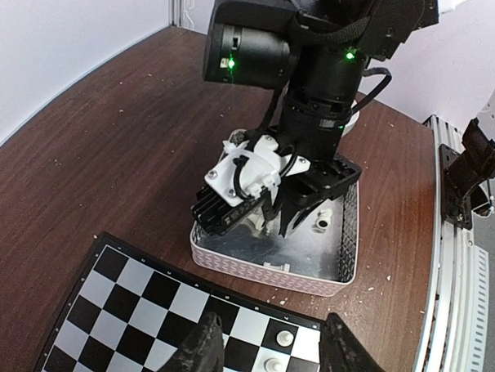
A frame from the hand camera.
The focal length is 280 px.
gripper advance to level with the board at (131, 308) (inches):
3.7
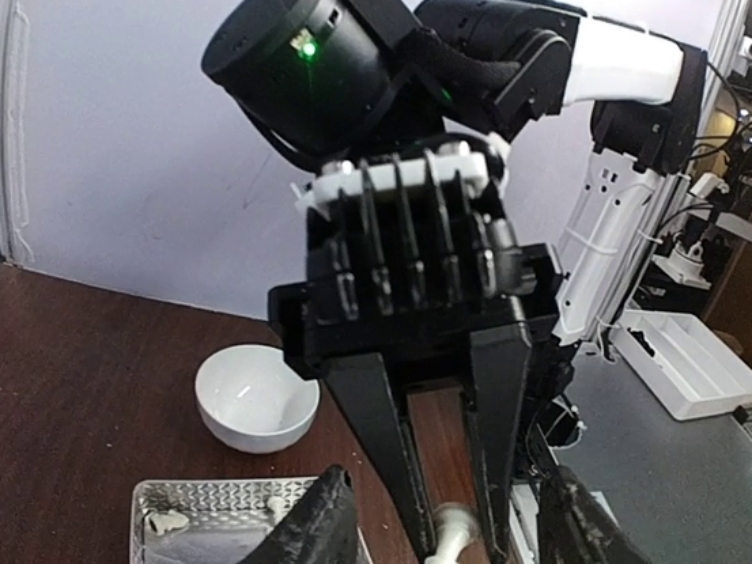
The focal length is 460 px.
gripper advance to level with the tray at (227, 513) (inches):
5.1
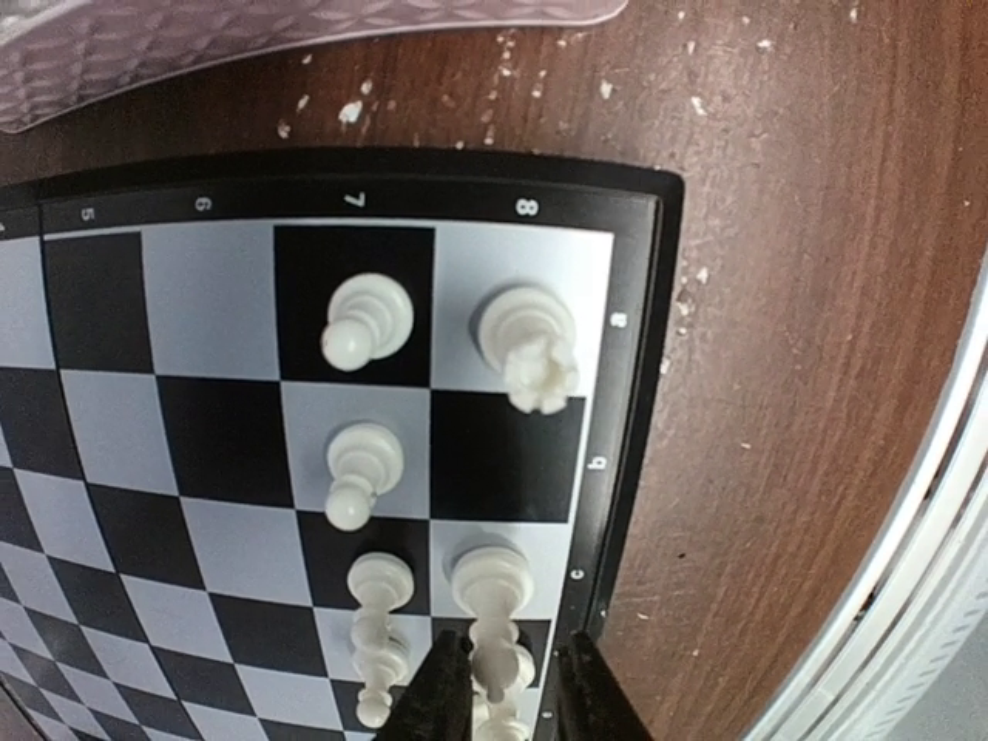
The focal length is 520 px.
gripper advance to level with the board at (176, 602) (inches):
0.8
